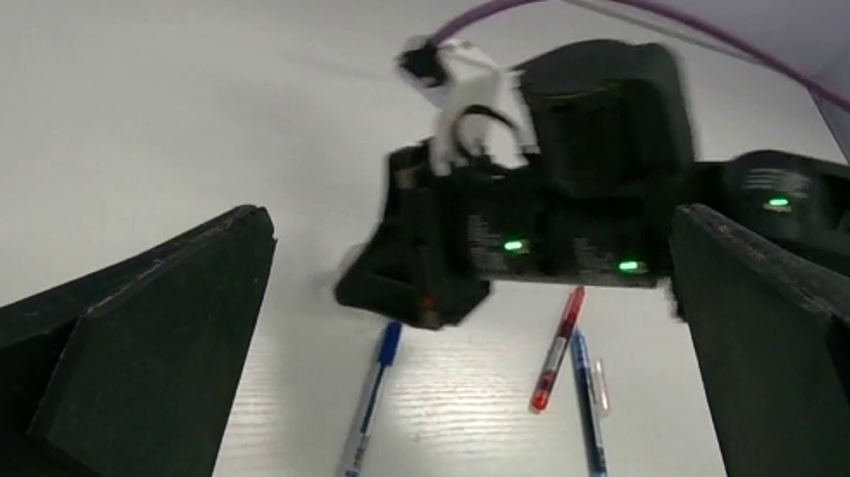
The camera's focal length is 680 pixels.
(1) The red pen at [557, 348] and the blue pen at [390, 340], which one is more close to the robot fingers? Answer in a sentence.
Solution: The answer is the blue pen.
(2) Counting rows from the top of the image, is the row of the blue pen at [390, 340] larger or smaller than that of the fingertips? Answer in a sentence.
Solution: The row number is larger for the blue pen at [390, 340].
